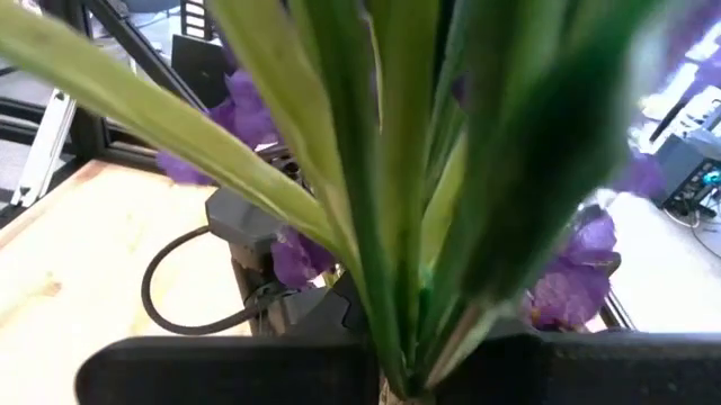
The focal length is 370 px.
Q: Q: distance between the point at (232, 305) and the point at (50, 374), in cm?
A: 14.7 centimetres
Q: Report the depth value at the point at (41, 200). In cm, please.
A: 42.1 centimetres
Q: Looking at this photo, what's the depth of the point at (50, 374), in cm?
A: 28.8 centimetres
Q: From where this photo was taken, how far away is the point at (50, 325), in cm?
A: 31.7 centimetres
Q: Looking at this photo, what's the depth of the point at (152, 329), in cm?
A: 33.5 centimetres
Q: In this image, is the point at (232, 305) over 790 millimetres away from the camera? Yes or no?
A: no
